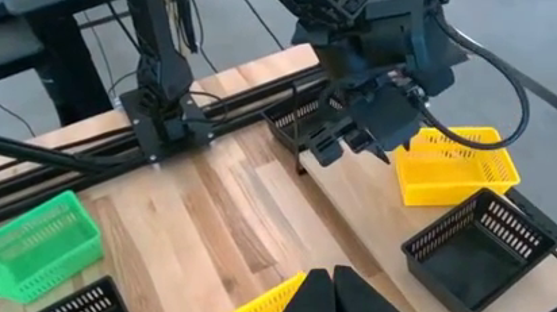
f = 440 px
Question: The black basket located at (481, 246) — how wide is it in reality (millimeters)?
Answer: 156 mm

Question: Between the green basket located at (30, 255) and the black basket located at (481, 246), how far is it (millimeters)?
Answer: 669 mm

